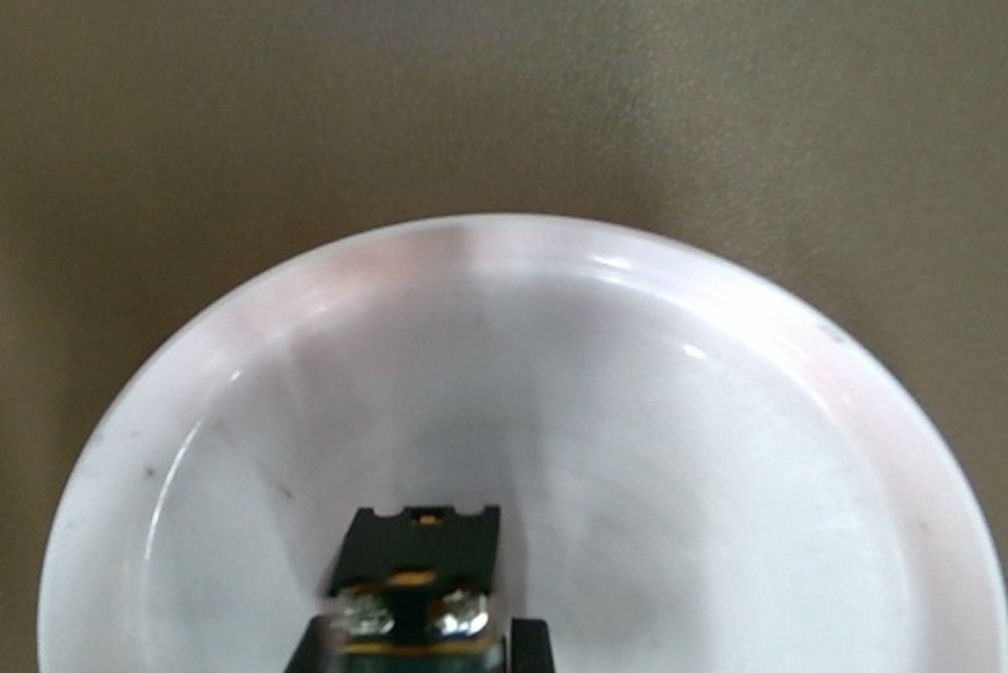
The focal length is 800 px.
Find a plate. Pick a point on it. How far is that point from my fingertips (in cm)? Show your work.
Where the fingertips would meet: pixel (432, 667), depth ≈ 16.4 cm
Plate: pixel (747, 538), depth ≈ 15.6 cm
Ahead = object depth − fingertip depth = 15.6 − 16.4 = -0.8 cm
Right of the fingertips ≈ 6.3 cm
Down from the fingertips ≈ -2.8 cm
Straight-line distance = √(ahead² + right² + down²) = √((-0.8)² + 6.3² + (-2.8)²) = 6.9 cm
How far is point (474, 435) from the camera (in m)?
0.157
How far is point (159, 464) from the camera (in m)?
0.159
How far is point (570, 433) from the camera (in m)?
0.155
